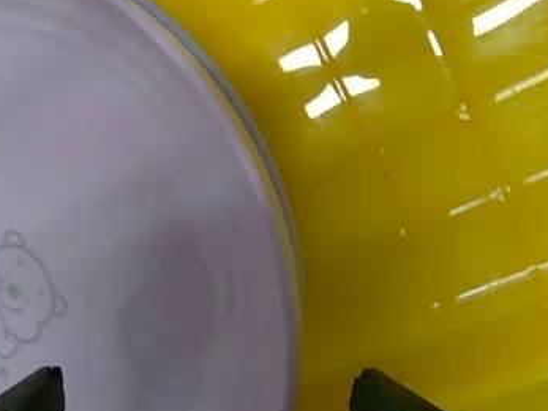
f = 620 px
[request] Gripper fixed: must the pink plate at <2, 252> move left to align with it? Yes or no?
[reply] No
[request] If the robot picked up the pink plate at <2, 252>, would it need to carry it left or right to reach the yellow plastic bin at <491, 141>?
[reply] right
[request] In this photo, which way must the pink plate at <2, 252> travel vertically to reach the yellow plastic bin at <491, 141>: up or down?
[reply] up
